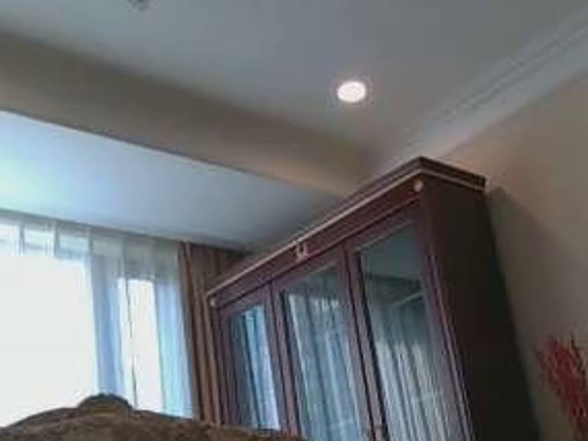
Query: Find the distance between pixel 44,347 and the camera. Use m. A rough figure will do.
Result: 3.70
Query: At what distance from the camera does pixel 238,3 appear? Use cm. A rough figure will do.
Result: 297
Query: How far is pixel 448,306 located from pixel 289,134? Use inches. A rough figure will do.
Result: 50
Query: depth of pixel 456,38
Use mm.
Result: 3318
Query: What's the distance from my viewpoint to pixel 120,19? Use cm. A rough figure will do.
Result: 299
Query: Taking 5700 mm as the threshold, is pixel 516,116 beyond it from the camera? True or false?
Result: false
